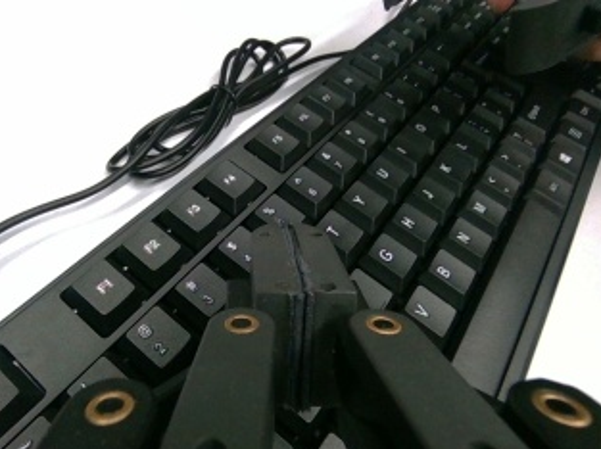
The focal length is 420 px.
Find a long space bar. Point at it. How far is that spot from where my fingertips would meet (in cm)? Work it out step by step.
Where the fingertips would meet: at (285, 257), depth ≈ 11.4 cm
Long space bar: at (484, 350), depth ≈ 12.9 cm
Forward = object depth - fingertip depth = 12.9 - 11.4 = 1.5 cm
Right of the fingertips ≈ 6.4 cm
Down from the fingertips ≈ 3.0 cm
Total distance = √(forward² + right² + down²) = √(1.5² + 6.4² + 3.0²) = 7.2 cm
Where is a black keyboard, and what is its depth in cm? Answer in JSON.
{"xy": [427, 154], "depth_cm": 17.6}
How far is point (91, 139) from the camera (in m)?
0.182
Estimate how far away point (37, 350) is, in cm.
11.0
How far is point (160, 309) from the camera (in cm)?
11.9
